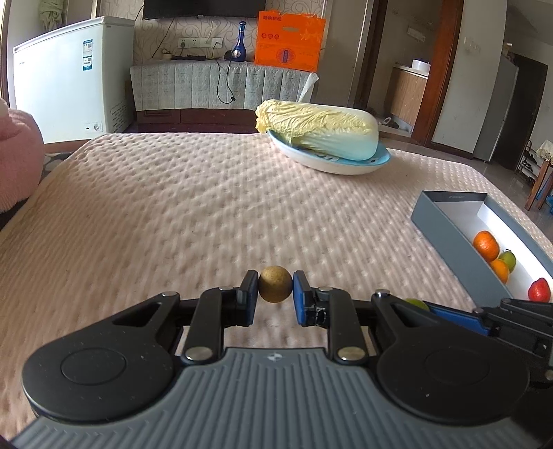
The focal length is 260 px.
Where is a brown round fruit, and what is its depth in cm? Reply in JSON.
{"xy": [275, 288], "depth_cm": 13.8}
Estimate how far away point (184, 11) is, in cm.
134.2
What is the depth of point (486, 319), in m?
0.107
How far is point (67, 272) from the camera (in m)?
0.162
